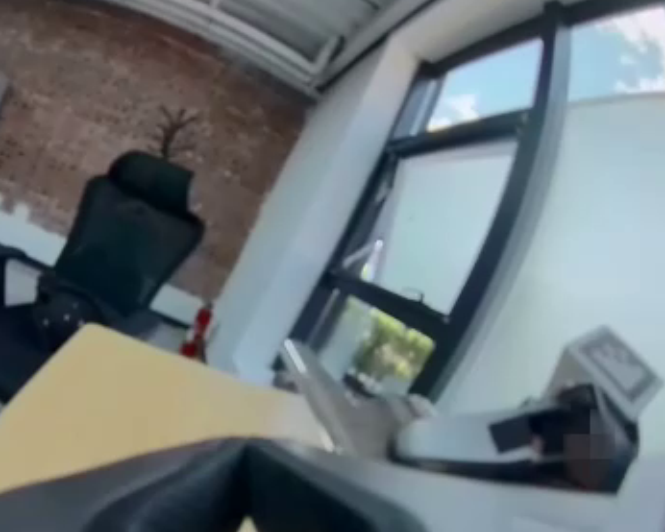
Quick one: depth of the brick wall located at (106, 72)?
1.82 m from the camera.
As seen in the photo, which lies farther from the camera: the spot at (35, 102) or the black chair located at (98, 262)?
It's the spot at (35, 102).
Depth of the spot at (24, 285) from the viewer?
Maybe 1.39 m.
